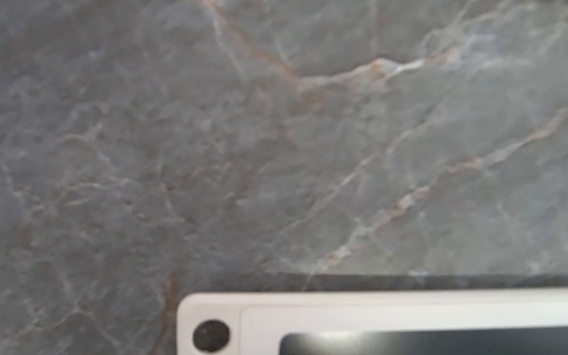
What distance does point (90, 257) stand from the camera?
73mm

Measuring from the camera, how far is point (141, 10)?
0.069 meters

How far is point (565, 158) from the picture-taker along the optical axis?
9.8cm

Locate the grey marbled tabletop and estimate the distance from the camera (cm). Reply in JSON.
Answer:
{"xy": [52, 169], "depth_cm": 6.8}

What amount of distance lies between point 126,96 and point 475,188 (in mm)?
72

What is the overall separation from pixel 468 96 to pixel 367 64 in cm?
2.1

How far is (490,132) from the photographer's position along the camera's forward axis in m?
0.092

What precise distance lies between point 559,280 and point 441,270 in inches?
1.13

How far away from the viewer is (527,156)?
96 millimetres

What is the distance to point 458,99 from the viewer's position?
0.089m

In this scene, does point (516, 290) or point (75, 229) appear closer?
point (75, 229)

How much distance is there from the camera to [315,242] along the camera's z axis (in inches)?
3.38

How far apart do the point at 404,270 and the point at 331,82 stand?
0.041m

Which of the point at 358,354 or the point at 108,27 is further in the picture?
the point at 358,354

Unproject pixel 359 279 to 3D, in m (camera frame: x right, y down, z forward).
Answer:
(0.015, 0.021, 0.090)

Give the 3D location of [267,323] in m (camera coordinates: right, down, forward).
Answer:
(-0.004, 0.029, 0.083)

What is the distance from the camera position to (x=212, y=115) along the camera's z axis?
0.076 m

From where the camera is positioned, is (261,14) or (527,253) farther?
(527,253)
